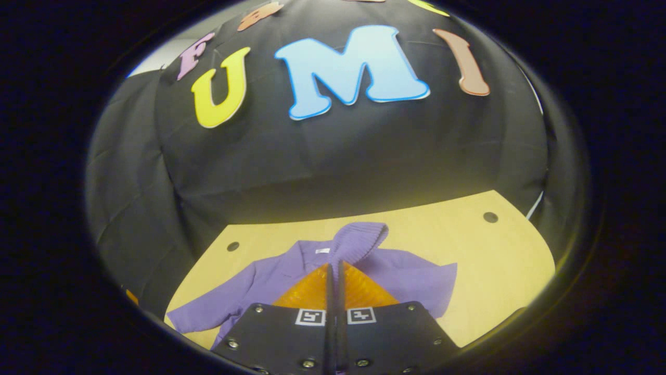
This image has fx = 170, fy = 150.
### If I'm looking through this camera, how far away is the surface at (362, 103)? Measure in metres.
0.336 m

### Which is further into the scene, the surface at (229, 122) or the garment near (270, 278)?
the surface at (229, 122)

### depth from camera for the surface at (343, 286)
Measure in metres.
0.096 m

